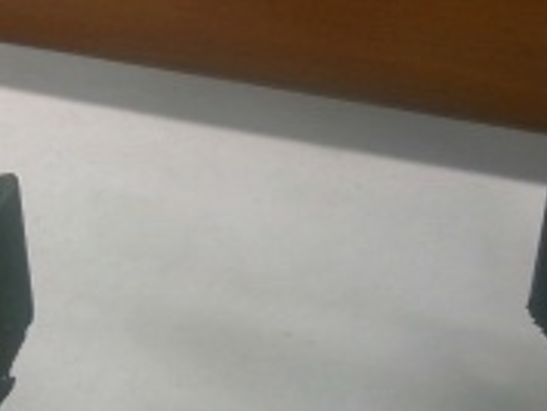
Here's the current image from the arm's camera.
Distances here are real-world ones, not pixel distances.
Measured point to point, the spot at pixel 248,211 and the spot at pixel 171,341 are 1.2 inches apart.
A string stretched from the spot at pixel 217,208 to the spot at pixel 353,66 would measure 1.6 inches.
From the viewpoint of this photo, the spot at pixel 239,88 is 6.1 inches away.
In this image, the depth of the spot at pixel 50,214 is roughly 5.5 inches.
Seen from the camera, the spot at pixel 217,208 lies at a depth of 5.5 inches.
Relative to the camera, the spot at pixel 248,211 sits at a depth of 5.4 inches.
